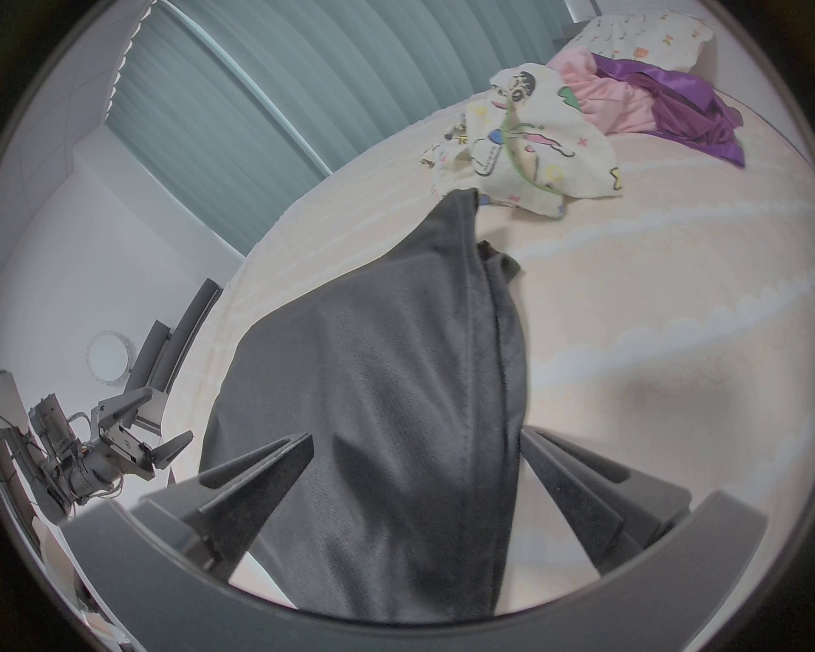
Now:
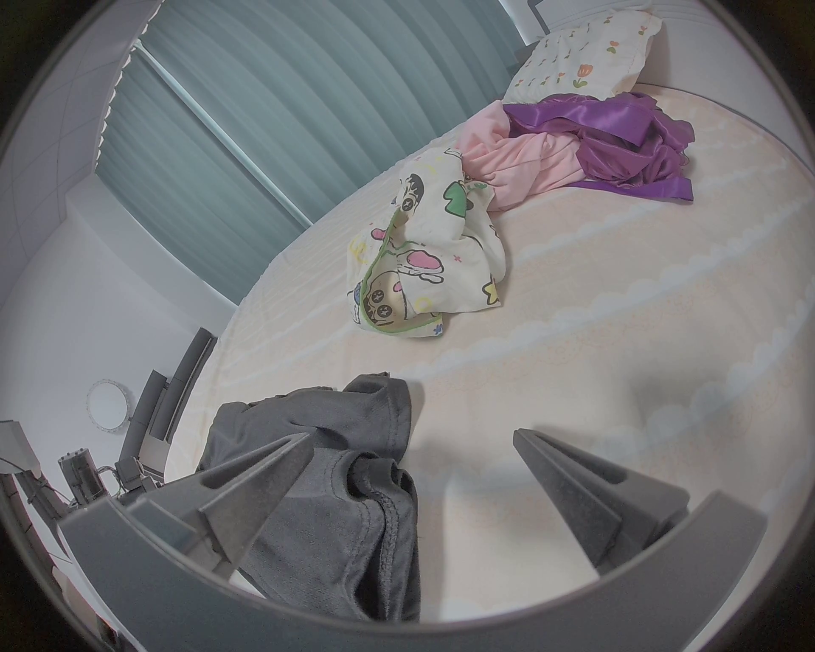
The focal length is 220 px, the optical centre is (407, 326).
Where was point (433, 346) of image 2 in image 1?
[555, 225]
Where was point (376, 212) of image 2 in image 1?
[424, 144]
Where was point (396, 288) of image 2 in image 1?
[529, 149]
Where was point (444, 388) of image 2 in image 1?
[587, 257]
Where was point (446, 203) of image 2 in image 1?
[562, 98]
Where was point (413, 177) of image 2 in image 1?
[524, 74]
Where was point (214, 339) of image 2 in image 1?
[221, 290]
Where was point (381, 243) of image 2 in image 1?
[504, 112]
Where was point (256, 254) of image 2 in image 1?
[270, 204]
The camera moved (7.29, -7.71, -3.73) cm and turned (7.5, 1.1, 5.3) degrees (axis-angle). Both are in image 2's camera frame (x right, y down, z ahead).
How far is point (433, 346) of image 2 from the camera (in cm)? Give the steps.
Match in image 1: (555, 225)
Lens distortion: too large to triangulate
Depth ≈ 17.2 cm
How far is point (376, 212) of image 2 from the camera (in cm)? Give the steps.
Match in image 1: (424, 144)
Lens distortion: too large to triangulate
Depth ≈ 50.3 cm
